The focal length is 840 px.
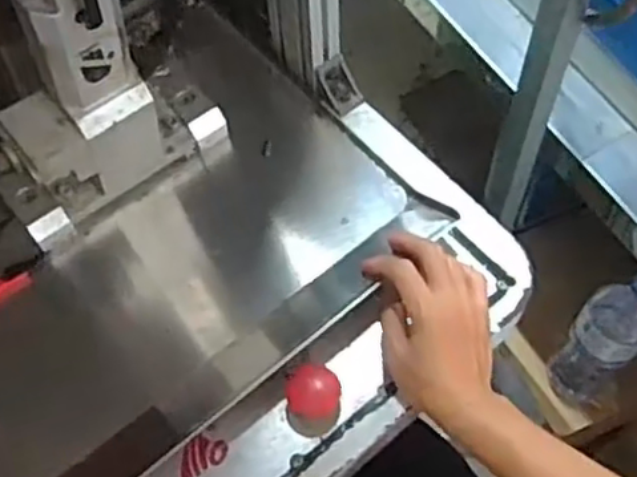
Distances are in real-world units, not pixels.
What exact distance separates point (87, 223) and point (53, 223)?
1.24 inches

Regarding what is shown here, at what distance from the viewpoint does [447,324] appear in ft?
1.934

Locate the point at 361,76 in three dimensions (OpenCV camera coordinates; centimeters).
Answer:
(9.6, -36.4, 187.4)

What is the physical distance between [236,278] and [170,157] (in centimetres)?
16.9

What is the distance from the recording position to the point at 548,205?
46.43 inches

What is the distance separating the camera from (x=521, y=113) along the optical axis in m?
0.817

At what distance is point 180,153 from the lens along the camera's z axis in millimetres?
711

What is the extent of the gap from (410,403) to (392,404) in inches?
0.53

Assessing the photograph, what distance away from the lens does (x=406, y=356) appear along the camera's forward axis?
59.7 cm

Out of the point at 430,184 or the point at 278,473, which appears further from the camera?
the point at 430,184

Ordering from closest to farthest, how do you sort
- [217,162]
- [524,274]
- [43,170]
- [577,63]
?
1. [43,170]
2. [524,274]
3. [217,162]
4. [577,63]

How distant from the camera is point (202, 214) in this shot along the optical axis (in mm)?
766

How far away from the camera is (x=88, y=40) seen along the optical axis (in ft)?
1.757

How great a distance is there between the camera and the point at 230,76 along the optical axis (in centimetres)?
77.6

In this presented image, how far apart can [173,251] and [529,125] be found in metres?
0.367

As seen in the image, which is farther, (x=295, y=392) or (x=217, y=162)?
(x=217, y=162)

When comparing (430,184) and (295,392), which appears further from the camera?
(430,184)

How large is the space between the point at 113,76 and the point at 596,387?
34.13 inches

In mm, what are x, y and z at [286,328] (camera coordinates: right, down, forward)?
(-30, 86, 802)

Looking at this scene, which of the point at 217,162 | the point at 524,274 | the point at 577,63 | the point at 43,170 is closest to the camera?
the point at 43,170

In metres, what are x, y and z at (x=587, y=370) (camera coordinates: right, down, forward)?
(0.376, 0.185, 1.153)

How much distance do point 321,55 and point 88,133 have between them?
0.230 meters

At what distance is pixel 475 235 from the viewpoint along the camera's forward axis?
2.224 ft
